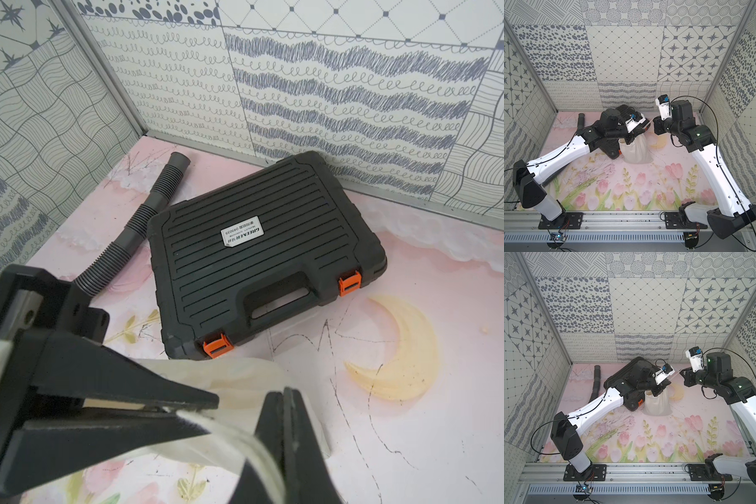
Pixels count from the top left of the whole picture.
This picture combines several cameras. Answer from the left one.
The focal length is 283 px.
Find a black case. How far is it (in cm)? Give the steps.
Location: (273, 270)
Edge pixels: (157, 296), (358, 210)
Apparent size = sqrt((358 - 157)^2 + (296 - 210)^2) = 219 px
Real size ≈ 36.1 cm
Depth = focal length * real size / apparent size = 283 * 36.1 / 219 = 46.6 cm
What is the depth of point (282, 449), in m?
0.070
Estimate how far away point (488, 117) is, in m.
0.411
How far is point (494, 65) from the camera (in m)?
0.361
